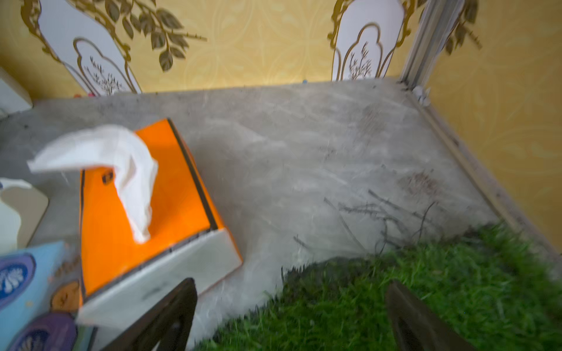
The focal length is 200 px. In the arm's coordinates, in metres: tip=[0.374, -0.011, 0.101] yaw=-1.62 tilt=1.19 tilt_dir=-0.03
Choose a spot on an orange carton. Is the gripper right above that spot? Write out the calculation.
Orange carton: pixel (171, 202)
Spot straight below the gripper: (290, 316)
Gap right in the image ≈ -0.088 m
Gap up in the image ≈ 0.059 m
Image right, in the arm's axes = (cos(yaw), sin(yaw)) = (cos(-1.62), sin(-1.62)) = (-0.049, -0.999)
Image up, in the arm's axes = (-sin(yaw), cos(yaw)) = (0.999, -0.049)
Move = gap right * image right + gap up * image up = -0.088 * (-0.049, -0.999) + 0.059 * (0.999, -0.049) = (0.063, 0.085) m
Goal = tip + move = (0.374, -0.011) + (0.063, 0.085) = (0.437, 0.074) m
Distance to move = sqrt(0.063^2 + 0.085^2) = 0.106 m
Lined up (within 0.02 m)? 0.106 >= 0.02, so no
